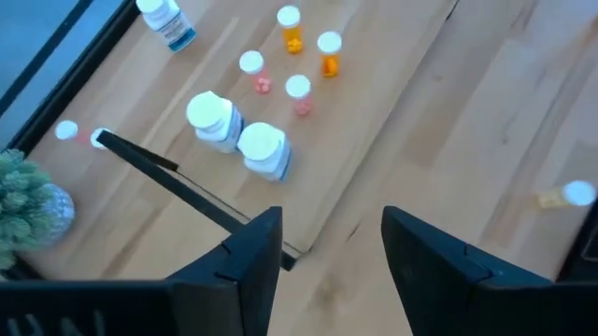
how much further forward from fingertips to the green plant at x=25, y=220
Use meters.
Looks like 0.210 m.

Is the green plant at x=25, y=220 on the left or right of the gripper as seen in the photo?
Easy: left.

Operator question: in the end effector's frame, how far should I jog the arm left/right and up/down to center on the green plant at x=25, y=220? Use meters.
Move the gripper 0.333 m to the left and 0.119 m down.

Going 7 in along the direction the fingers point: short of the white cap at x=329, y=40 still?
yes

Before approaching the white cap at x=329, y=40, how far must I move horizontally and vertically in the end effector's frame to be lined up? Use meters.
To line the gripper up with the white cap at x=329, y=40 in its own frame, it should move 0.020 m to the right and 0.077 m up.

